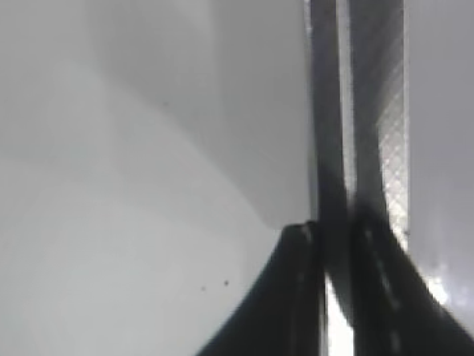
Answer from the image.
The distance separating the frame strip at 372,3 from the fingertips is 53 mm.
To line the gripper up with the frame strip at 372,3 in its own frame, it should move 5 mm to the right and 53 mm up.
